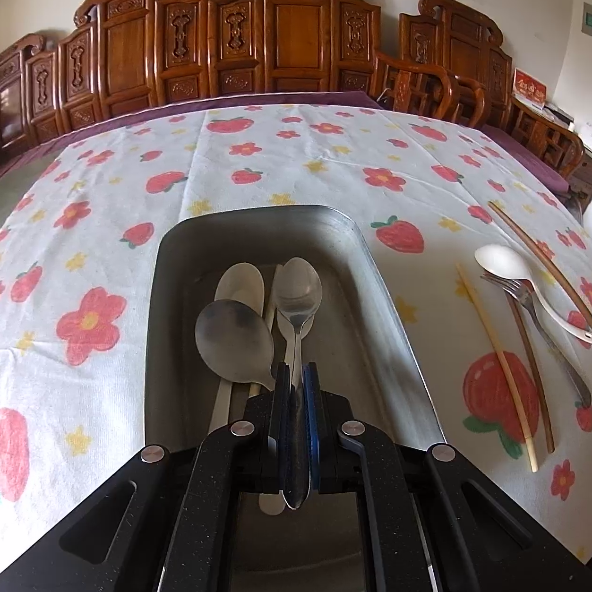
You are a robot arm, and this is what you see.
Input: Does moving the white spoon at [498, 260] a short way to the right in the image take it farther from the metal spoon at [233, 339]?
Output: Yes.
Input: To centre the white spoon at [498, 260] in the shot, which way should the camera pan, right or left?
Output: Right.
